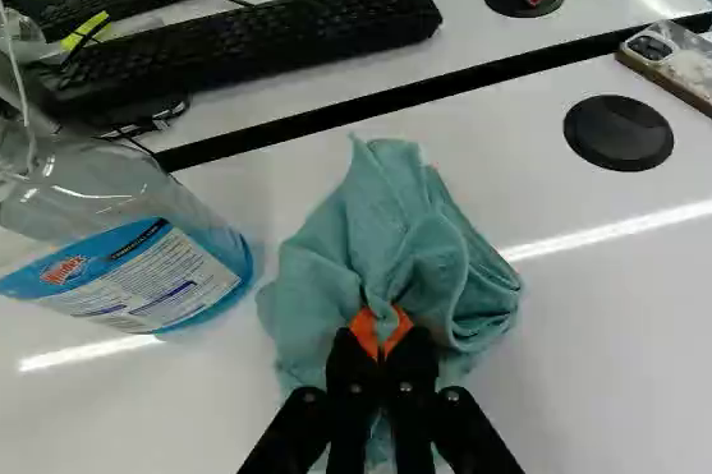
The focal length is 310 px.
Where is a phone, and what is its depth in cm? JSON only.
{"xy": [706, 83], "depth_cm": 26.9}
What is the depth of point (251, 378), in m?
0.22
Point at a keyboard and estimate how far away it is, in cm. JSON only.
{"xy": [240, 51], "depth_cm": 32.3}
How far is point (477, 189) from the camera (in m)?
0.26
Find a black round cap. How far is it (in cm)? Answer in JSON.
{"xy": [616, 133], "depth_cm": 26.7}
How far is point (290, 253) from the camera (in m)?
0.16
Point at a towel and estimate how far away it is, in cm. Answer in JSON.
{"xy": [387, 222], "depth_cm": 15.8}
